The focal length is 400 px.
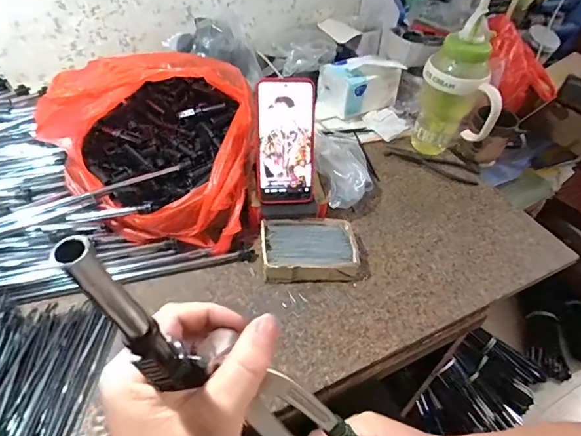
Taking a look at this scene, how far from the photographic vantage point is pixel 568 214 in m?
1.399

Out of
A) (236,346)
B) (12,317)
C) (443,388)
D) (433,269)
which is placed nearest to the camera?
(236,346)

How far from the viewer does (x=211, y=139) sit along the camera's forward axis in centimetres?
59.5

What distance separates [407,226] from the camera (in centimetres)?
65.5

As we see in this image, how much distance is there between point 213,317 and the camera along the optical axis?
0.704 ft

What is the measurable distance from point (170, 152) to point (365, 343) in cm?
37.8

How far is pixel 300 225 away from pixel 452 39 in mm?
393

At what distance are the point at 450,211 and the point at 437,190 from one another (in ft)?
0.183

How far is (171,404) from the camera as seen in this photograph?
0.593 ft

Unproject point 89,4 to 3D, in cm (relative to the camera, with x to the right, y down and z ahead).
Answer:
(-33.7, -35.7, 68.1)

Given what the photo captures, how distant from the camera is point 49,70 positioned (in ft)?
2.358

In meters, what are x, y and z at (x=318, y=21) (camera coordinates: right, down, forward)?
(0.062, -0.443, 0.913)

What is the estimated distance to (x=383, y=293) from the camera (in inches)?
21.77

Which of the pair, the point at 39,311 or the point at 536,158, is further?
the point at 536,158

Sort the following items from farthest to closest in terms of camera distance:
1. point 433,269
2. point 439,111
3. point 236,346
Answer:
point 439,111 > point 433,269 > point 236,346

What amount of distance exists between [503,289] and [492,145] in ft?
1.240

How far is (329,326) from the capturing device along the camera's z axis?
0.510 m

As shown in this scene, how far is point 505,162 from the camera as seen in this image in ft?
2.832

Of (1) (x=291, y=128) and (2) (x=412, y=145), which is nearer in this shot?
(1) (x=291, y=128)

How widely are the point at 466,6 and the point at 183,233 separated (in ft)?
2.873

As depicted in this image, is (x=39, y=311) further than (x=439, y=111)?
No

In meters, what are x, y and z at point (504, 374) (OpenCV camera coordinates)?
(0.654, 0.478, 1.230)

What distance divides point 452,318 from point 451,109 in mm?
379
